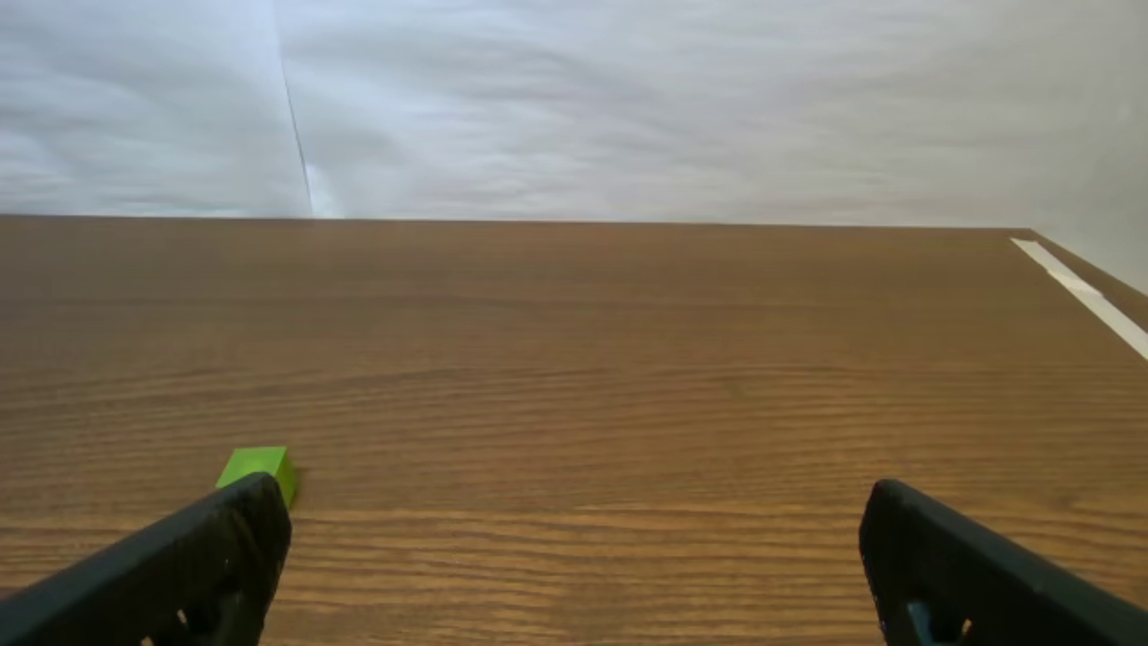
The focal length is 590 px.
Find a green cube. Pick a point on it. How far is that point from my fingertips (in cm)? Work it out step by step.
Where the fingertips would meet: pixel (573, 509), depth ≈ 9.9 cm
Green cube: pixel (260, 458), depth ≈ 30.5 cm
Ahead = object depth - fingertip depth = 30.5 - 9.9 = 20.6 cm
Right of the fingertips ≈ -16.2 cm
Down from the fingertips ≈ 3.7 cm
Straight-line distance = √(ahead² + right² + down²) = √(20.6² + (-16.2)² + 3.7²) = 26.5 cm
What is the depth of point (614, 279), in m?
0.541
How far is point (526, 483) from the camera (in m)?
0.331
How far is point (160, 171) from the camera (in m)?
0.595
